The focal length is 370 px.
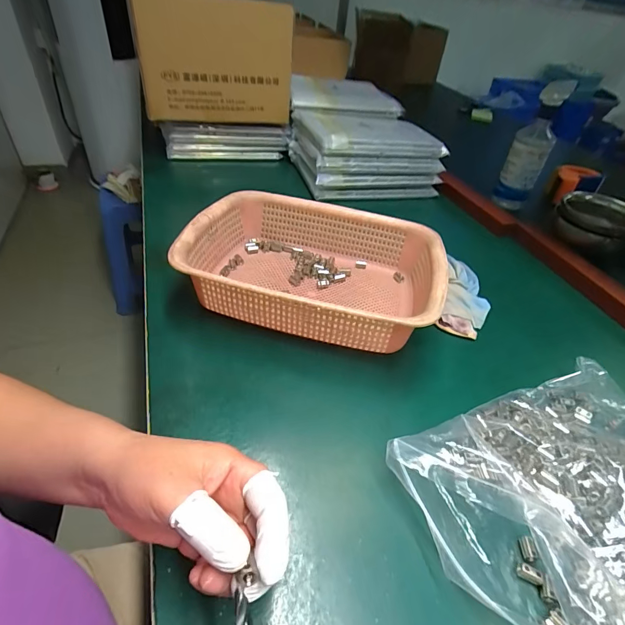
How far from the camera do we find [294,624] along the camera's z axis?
0.234 m

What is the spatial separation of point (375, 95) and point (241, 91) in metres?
0.287

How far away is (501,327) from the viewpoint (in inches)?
28.00

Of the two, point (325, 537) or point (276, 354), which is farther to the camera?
point (276, 354)

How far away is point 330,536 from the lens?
0.275 meters

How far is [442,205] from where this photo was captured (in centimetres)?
75.2

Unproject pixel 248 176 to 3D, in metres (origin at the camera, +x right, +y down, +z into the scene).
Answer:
(-0.141, -0.301, 0.830)

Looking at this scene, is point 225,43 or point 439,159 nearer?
point 225,43

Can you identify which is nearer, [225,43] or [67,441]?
[67,441]

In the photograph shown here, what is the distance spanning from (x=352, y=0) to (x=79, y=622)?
84.45 inches

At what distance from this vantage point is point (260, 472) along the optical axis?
223 millimetres

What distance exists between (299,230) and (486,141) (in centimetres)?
111.2

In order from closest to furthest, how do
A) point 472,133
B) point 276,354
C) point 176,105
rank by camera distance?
point 276,354
point 176,105
point 472,133

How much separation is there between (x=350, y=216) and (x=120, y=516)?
0.425 m

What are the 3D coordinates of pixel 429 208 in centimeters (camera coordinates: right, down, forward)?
(23.6, -21.0, 75.5)

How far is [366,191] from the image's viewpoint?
0.722 m

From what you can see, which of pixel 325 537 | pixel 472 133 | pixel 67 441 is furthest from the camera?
pixel 472 133

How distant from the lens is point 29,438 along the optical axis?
0.832ft

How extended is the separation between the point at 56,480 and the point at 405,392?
293mm

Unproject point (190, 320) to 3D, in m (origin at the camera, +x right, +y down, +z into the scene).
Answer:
(-0.144, 0.009, 0.443)

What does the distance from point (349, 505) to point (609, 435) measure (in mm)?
264

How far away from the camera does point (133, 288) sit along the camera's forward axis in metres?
1.597

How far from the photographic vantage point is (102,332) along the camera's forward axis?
7.585 ft
